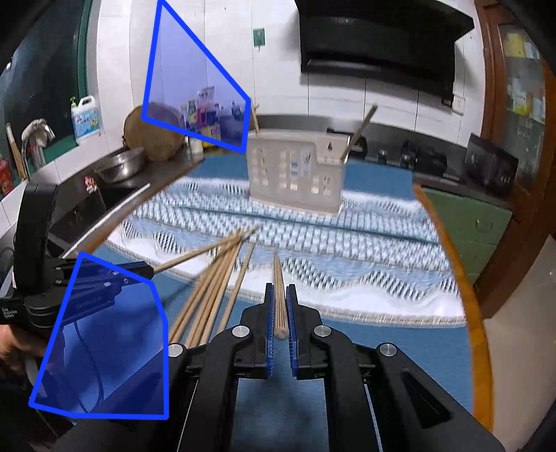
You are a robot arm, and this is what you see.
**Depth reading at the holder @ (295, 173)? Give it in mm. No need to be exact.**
372 mm

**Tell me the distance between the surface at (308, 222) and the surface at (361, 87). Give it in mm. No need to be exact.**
1065 mm

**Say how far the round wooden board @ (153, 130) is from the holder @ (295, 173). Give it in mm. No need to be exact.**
827 mm

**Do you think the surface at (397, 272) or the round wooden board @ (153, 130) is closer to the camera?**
the surface at (397, 272)

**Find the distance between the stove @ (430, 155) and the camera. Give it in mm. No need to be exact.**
797 mm

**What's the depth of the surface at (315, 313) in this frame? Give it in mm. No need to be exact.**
96 mm

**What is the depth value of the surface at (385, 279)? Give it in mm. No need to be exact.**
271 mm

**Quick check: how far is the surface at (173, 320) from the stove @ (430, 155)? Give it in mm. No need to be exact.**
1166 mm

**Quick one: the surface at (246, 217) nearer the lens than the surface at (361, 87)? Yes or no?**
yes

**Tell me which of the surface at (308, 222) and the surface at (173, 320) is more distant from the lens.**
the surface at (308, 222)

